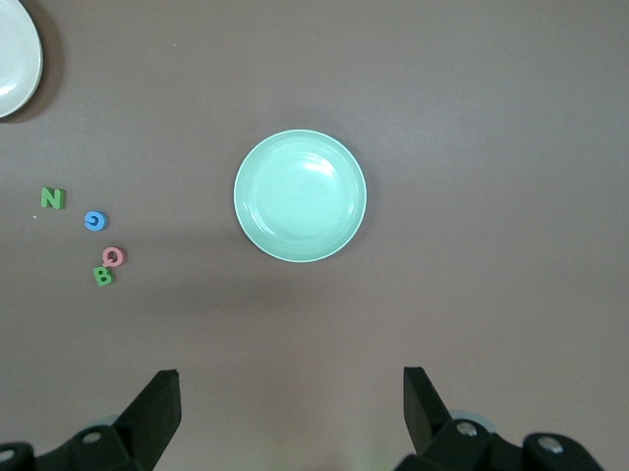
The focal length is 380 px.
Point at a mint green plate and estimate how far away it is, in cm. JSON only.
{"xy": [300, 190], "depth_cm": 58.8}
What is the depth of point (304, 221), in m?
0.594
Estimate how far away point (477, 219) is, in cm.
59.2
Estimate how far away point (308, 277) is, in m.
0.612
